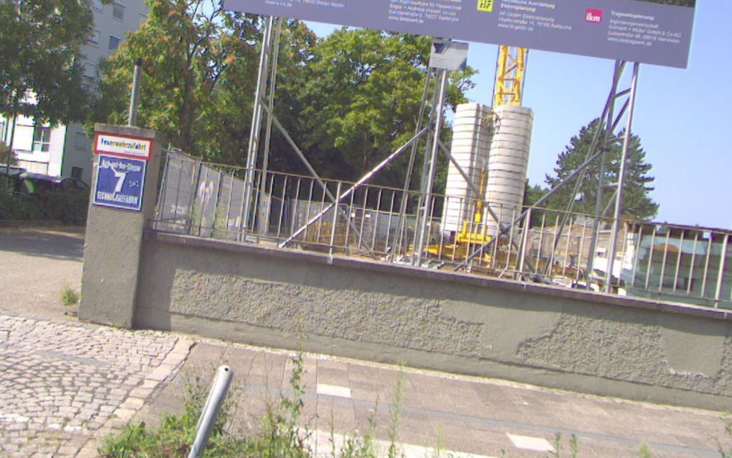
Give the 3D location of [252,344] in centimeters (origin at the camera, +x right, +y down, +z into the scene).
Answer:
(-117, 113, 716)

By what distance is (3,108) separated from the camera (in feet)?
54.6

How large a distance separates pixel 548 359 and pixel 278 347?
2.70 m

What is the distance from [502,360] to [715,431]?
6.13 feet

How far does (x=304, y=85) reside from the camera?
45.7 m

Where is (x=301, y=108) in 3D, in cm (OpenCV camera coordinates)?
(-414, -732, 4441)

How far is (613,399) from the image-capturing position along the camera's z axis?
724 centimetres

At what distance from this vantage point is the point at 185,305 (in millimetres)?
7103

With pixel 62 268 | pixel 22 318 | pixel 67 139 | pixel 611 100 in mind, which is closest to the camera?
pixel 22 318

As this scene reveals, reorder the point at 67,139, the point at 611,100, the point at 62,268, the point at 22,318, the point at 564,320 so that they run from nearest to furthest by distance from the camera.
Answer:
the point at 22,318 < the point at 564,320 < the point at 611,100 < the point at 62,268 < the point at 67,139

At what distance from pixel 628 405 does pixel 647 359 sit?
2.03ft

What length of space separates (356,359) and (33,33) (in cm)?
1446

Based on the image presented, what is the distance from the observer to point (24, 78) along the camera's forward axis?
18956 millimetres

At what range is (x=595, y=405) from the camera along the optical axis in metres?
6.85

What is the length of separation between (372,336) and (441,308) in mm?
745

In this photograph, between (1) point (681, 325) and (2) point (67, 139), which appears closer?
(1) point (681, 325)

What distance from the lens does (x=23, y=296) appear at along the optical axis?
7.69 meters

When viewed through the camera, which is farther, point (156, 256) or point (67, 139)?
point (67, 139)

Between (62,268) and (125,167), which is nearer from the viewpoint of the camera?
(125,167)

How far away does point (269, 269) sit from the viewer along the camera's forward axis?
7.16 m

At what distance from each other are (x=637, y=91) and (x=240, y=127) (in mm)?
27620

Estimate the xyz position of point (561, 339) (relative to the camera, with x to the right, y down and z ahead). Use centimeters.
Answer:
(191, 106, 734)

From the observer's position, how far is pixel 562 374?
734 cm
